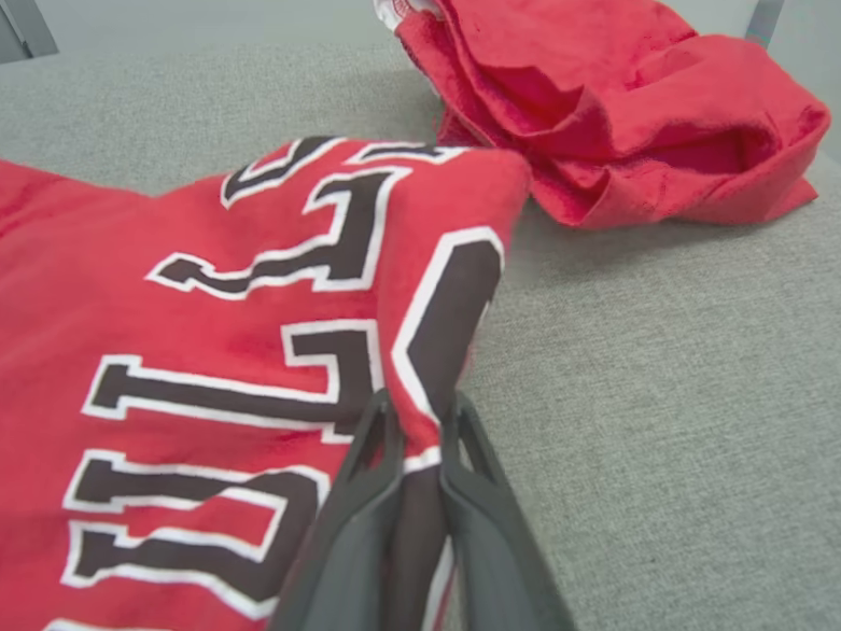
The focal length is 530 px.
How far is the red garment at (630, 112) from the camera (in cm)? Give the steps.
Actual size ≈ 13.1 cm
Edges: (434, 85), (820, 139)
Apparent size = √((820 - 434)² + (139 - 85)²) = 390 px
Distance from the camera = focal length × actual size / apparent size = 530 × 13.1 / 390 = 17.8 cm
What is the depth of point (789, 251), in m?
0.19
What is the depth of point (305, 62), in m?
0.30
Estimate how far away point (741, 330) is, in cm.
16.7
